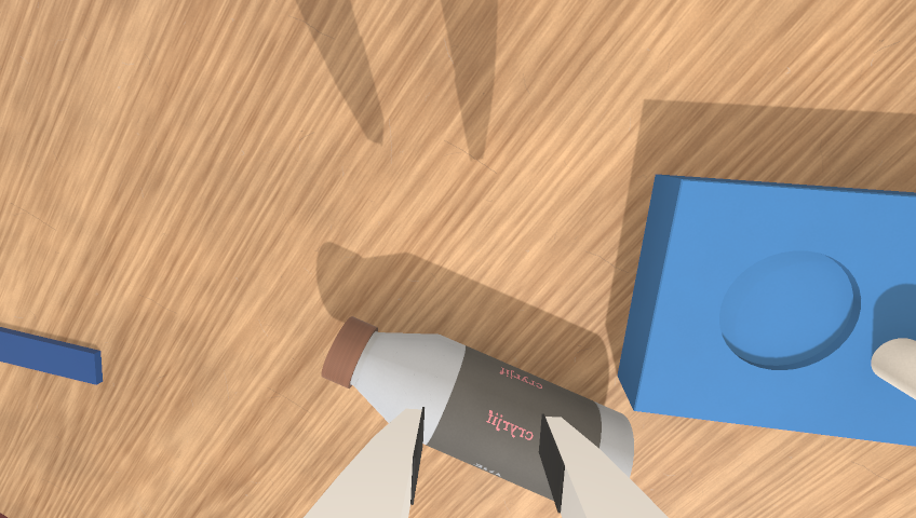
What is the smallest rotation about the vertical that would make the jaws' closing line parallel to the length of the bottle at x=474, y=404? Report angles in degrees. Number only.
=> 19
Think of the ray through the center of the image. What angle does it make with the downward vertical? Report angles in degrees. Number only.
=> 17
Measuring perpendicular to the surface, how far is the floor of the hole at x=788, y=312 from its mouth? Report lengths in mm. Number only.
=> 4
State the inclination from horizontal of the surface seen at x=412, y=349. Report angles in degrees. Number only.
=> 70
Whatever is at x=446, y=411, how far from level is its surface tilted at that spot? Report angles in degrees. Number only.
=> 18
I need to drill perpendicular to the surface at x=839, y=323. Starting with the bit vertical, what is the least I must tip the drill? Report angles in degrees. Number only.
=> 1
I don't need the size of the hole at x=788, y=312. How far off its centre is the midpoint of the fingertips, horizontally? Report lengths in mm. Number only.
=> 115
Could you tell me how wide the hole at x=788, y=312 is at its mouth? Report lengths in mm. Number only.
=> 49
